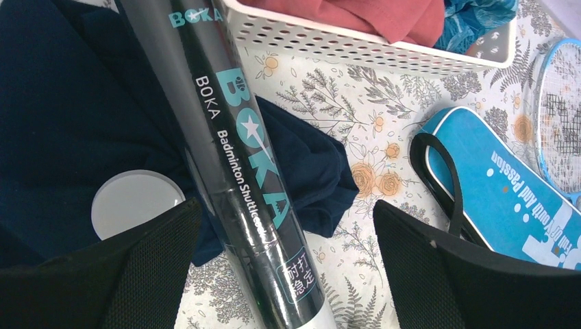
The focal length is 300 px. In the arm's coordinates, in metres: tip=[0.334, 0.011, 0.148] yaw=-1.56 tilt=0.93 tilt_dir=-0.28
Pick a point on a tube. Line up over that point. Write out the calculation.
Tube: pixel (178, 27)
Where the gripper would land: (258, 195)
Error right in the image ≈ -0.053 m
Error up in the image ≈ 0.103 m
Image right, in the arm's axes = (cos(yaw), sin(yaw)) = (cos(-1.56), sin(-1.56)) = (0.011, -1.000)
Image up, in the arm's axes = (-sin(yaw), cos(yaw)) = (1.000, 0.011)
Move = error right × image right + error up × image up = -0.053 × (0.011, -1.000) + 0.103 × (1.000, 0.011) = (0.102, 0.054) m
Target = tip + move = (0.334, 0.011) + (0.102, 0.054) = (0.436, 0.065) m
Length of the move = √(0.102² + 0.054²) = 0.115 m
Lined up before the move (within 0.02 m)? 0.115 ≥ 0.02, so no
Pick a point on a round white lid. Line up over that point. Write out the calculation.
Round white lid: pixel (140, 193)
Where the gripper would land: (258, 195)
Error right in the image ≈ -0.077 m
Error up in the image ≈ 0.000 m
Image right, in the arm's axes = (cos(yaw), sin(yaw)) = (cos(-1.56), sin(-1.56)) = (0.011, -1.000)
Image up, in the arm's axes = (-sin(yaw), cos(yaw)) = (1.000, 0.011)
Move = error right × image right + error up × image up = -0.077 × (0.011, -1.000) + 0.000 × (1.000, 0.011) = (-0.001, 0.077) m
Target = tip + move = (0.334, 0.011) + (-0.001, 0.077) = (0.333, 0.088) m
Length of the move = √((-0.001)² + 0.077²) = 0.077 m
Lined up before the move (within 0.02 m)? 0.077 ≥ 0.02, so no
